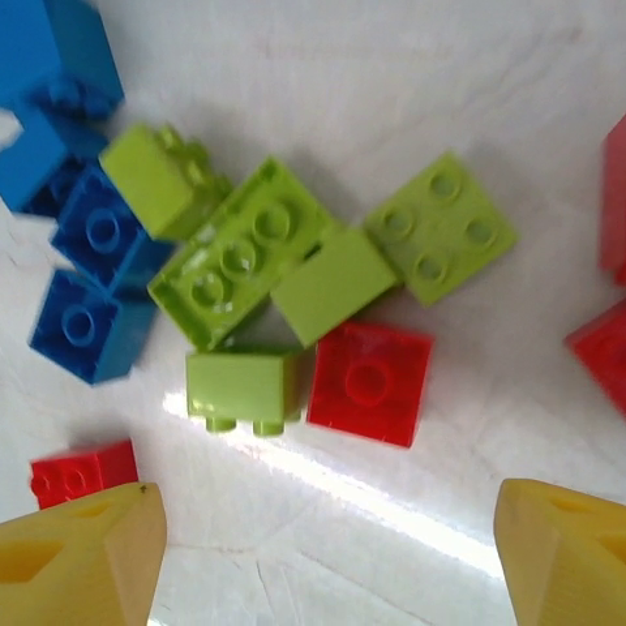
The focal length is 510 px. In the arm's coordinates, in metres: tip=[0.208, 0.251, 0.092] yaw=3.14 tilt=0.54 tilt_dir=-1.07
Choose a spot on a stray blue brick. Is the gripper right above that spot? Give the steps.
Stray blue brick: pixel (93, 333)
Going straight down, the gripper lands at: (381, 438)
Offset right in the image ≈ -0.099 m
Offset up in the image ≈ 0.031 m
Image right, in the arm's axes = (cos(yaw), sin(yaw)) = (cos(3.14), sin(3.14)) = (-1.000, 0.002)
Image up, in the arm's axes = (-sin(yaw), cos(yaw)) = (-0.002, -1.000)
Move = offset right × image right + offset up × image up = -0.099 × (-1.000, 0.002) + 0.031 × (-0.002, -1.000) = (0.099, -0.031) m
Goal = tip + move = (0.208, 0.251) + (0.099, -0.031) = (0.307, 0.220) m
Distance to move = √(0.099² + (-0.031)²) = 0.104 m
Lined up (within 0.02 m)? 0.104 ≥ 0.02, so no
